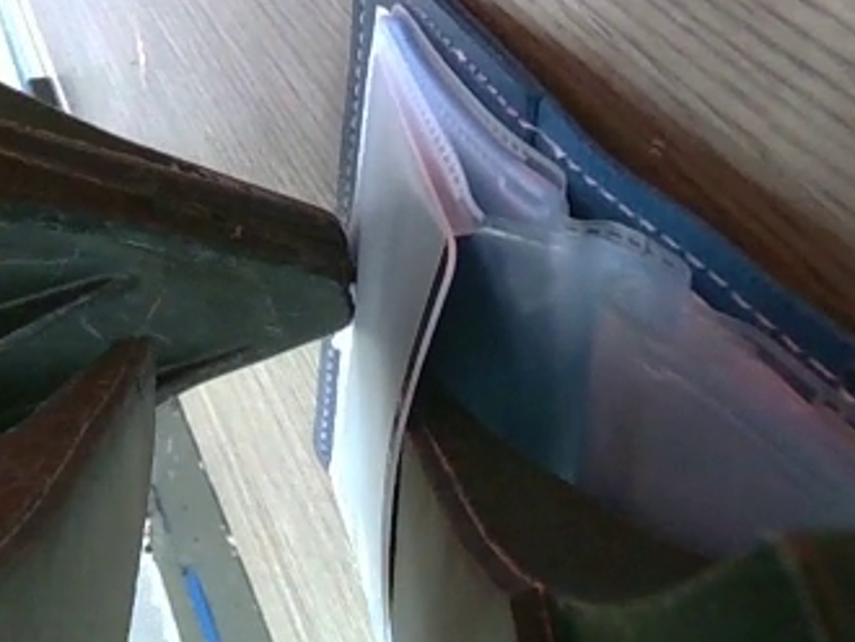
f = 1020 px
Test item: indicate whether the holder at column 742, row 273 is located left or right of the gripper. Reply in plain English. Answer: The holder at column 742, row 273? right.
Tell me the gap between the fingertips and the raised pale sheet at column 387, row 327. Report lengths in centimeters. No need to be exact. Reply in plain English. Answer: Close to 2 centimetres.
